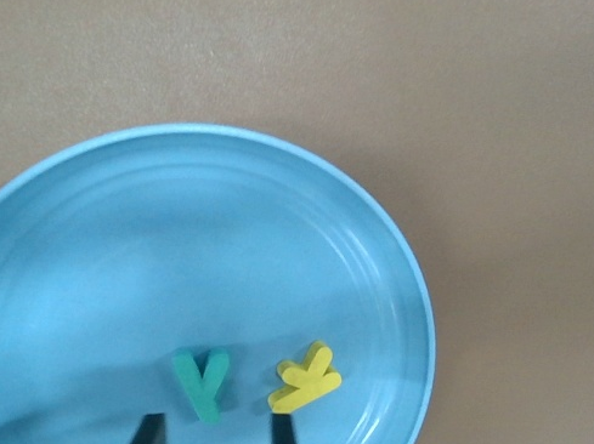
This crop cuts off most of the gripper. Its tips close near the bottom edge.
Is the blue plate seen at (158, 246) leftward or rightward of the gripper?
left
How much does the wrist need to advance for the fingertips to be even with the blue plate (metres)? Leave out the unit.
0.022
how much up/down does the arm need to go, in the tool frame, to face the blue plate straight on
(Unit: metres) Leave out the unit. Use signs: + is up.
0.067
